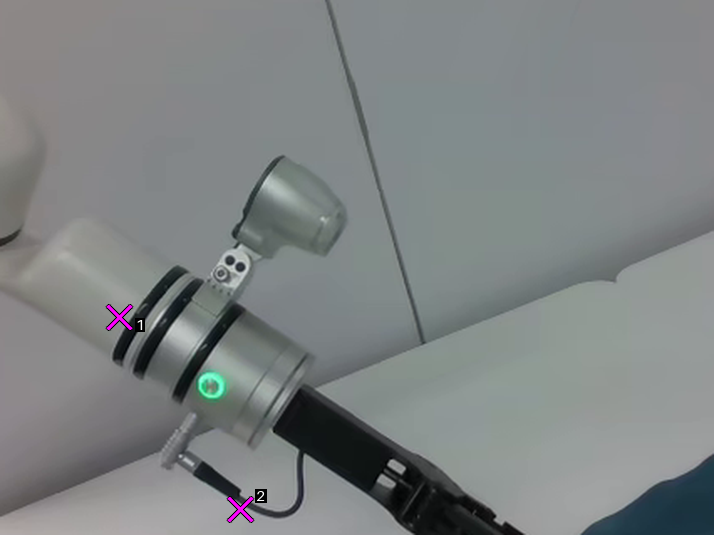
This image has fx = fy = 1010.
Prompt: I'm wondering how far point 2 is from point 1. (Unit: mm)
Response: 268 mm

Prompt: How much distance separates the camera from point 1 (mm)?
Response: 464 mm

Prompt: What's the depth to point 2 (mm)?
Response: 691 mm

